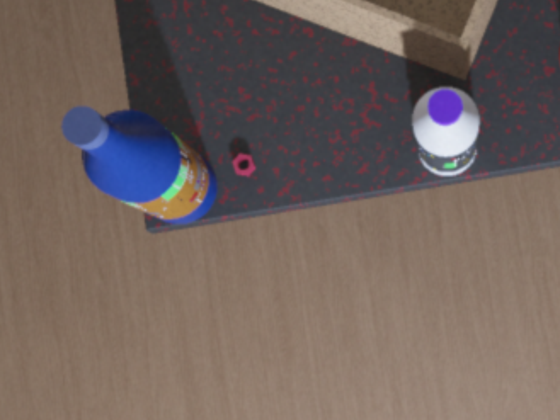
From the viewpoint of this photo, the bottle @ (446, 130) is ninety-eight centimetres away.
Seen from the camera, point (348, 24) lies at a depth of one hundred thirteen centimetres.
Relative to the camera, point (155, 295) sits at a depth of one hundred eighty-nine centimetres.
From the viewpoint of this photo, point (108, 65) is one hundred ninety-five centimetres away.
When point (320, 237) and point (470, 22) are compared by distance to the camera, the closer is point (470, 22).
